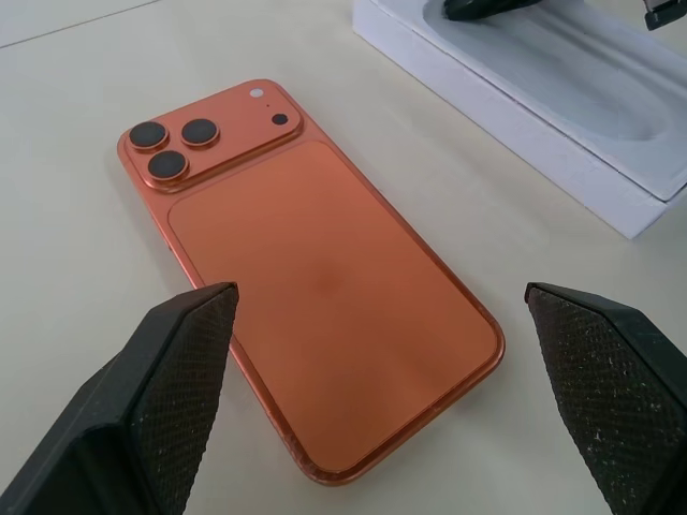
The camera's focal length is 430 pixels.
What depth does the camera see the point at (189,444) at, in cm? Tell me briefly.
About 7 centimetres.
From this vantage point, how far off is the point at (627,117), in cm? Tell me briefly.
About 19 centimetres from the camera.
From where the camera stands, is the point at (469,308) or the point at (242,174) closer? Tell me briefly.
The nearer one is the point at (469,308).
